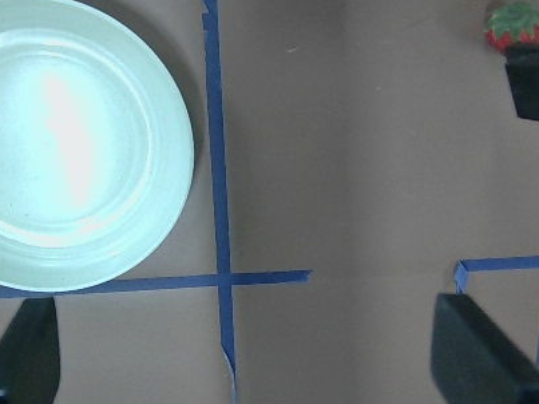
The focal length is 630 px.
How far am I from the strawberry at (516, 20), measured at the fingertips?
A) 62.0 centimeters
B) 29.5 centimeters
B
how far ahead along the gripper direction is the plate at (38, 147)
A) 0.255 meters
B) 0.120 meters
A
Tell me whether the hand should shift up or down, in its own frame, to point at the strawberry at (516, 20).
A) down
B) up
B
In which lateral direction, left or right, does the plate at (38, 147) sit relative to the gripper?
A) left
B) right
A
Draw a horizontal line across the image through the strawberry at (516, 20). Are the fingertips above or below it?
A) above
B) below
B
